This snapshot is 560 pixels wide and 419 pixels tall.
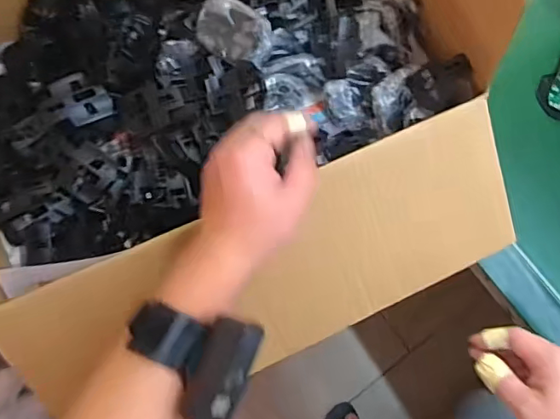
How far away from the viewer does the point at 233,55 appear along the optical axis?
1.822 feet

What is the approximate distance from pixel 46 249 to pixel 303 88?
309 millimetres

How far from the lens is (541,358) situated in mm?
433

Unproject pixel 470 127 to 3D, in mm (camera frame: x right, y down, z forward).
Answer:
(194, -83, 497)

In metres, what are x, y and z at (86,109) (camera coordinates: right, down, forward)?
(-0.194, -0.107, 0.585)

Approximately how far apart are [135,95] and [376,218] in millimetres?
285

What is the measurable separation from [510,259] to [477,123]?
23.5 cm

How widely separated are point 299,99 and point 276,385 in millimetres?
958

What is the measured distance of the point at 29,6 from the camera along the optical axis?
65.1 centimetres

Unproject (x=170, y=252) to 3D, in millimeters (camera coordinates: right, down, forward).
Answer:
(-84, 33, 456)

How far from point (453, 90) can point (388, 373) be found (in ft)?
3.059

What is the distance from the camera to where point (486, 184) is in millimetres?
517

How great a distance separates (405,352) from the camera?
1.298 m

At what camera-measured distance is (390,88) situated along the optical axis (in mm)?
534

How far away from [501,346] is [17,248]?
495 mm

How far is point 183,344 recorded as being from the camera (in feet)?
1.265

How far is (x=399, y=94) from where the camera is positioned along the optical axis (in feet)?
1.744

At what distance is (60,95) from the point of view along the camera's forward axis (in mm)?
574
